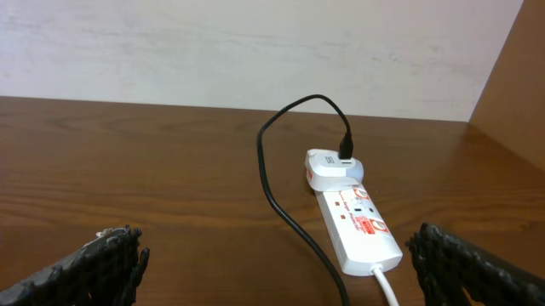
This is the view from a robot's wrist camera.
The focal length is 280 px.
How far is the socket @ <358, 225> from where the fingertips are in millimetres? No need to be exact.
The gap from the gripper tips to the socket @ <358, 225> is around 231 mm.
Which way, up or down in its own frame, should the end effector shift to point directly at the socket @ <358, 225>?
In the gripper's frame, pointing straight at the socket @ <358, 225> requires the gripper to move down.
